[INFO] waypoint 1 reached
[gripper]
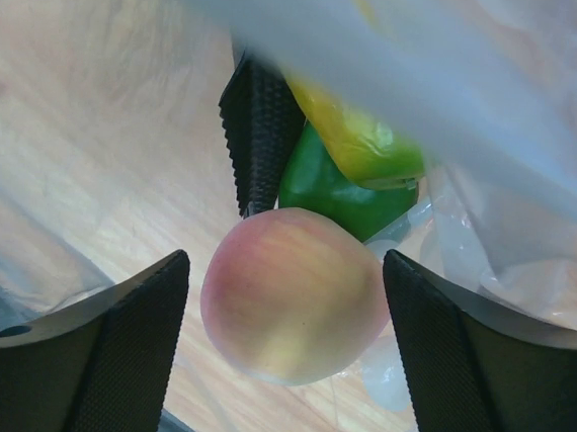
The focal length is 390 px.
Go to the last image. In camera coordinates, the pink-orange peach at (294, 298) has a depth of 15.3 cm.
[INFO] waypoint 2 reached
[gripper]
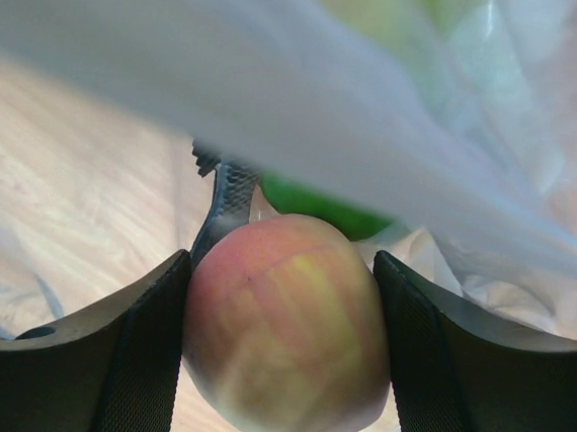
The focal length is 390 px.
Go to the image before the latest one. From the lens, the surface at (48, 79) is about 26.5 cm away.
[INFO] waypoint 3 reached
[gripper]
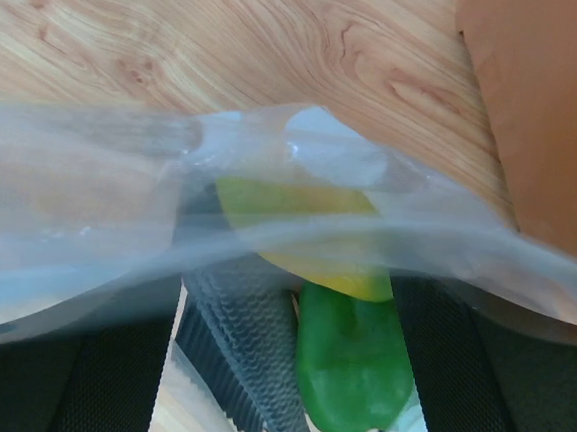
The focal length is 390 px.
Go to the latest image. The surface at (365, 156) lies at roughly 24.5 cm from the camera.
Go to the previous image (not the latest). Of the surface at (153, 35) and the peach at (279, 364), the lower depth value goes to the peach at (279, 364).
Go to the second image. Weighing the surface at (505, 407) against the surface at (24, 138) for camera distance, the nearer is the surface at (505, 407).
